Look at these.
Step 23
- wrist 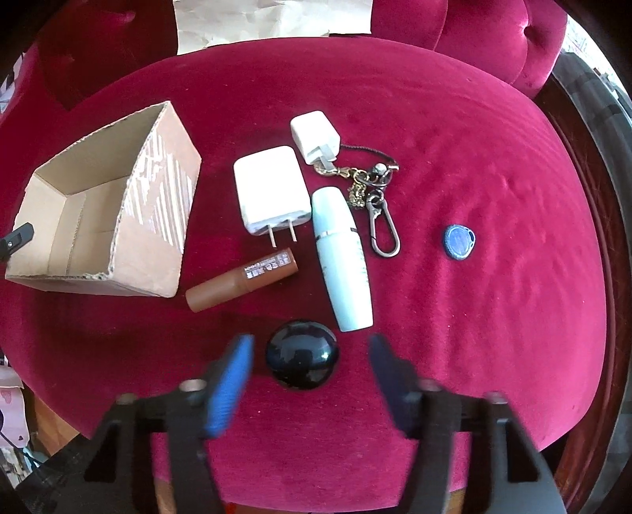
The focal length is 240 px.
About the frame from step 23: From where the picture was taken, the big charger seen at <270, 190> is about 141 mm away.
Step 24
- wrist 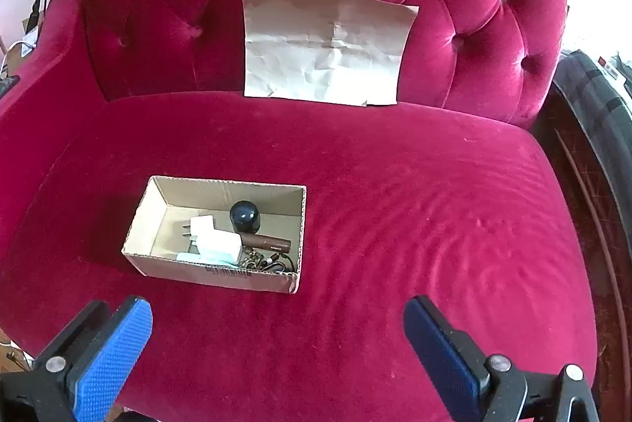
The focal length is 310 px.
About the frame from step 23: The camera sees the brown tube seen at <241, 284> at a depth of 140 mm.
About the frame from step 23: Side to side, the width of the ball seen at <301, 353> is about 34 mm.
